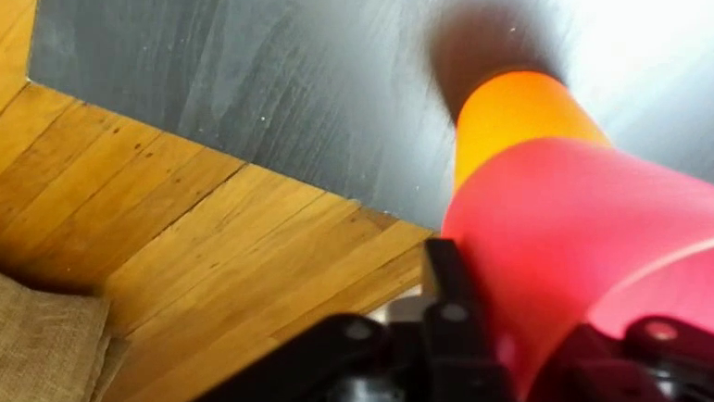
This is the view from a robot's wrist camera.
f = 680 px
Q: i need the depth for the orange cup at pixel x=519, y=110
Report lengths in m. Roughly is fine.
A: Approximately 0.28 m.
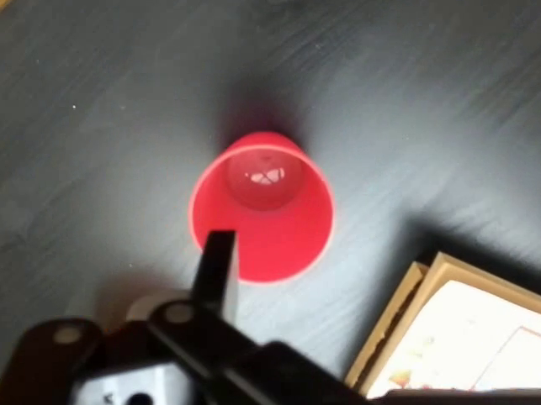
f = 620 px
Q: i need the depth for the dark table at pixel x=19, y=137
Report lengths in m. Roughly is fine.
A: Approximately 0.39 m.
